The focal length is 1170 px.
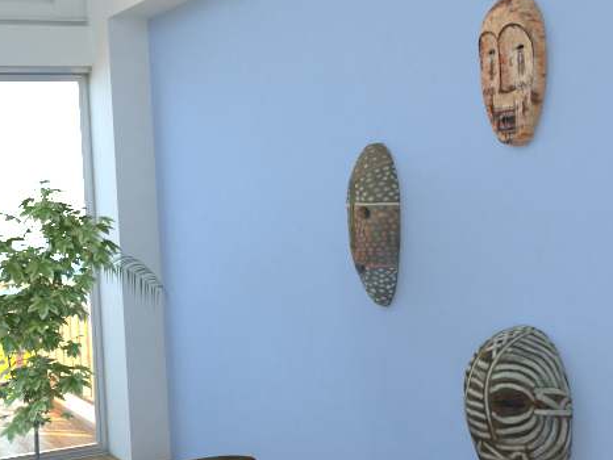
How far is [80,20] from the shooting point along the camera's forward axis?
19.7 ft

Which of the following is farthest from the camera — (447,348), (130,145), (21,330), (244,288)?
(130,145)

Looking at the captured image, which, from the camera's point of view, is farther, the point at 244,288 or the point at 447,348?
the point at 244,288

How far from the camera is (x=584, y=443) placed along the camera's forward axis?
2962mm

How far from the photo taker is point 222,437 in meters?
5.25

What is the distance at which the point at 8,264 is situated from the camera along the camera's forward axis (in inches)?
151

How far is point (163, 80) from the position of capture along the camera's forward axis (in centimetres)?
566

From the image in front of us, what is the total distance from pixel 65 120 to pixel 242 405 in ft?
6.38

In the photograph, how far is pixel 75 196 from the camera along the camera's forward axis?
6.11m

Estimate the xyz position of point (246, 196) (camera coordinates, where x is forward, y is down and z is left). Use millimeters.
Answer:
(4840, -139, 245)

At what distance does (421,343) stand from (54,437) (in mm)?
3017

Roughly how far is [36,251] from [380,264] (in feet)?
3.67

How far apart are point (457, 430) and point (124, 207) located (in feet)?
9.01

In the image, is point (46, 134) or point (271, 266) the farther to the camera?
point (46, 134)

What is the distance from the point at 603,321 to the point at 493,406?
37cm

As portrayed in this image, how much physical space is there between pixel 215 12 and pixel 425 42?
1717mm

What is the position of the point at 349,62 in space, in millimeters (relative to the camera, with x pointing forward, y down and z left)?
(3968, -572, -146)

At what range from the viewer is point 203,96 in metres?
5.21

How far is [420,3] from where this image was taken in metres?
3.54

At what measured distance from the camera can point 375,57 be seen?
381cm

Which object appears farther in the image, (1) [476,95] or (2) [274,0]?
(2) [274,0]

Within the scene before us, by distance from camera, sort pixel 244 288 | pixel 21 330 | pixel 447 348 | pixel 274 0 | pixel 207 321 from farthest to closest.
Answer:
1. pixel 207 321
2. pixel 244 288
3. pixel 274 0
4. pixel 21 330
5. pixel 447 348

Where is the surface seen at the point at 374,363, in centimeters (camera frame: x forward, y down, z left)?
(395, 45, -23)
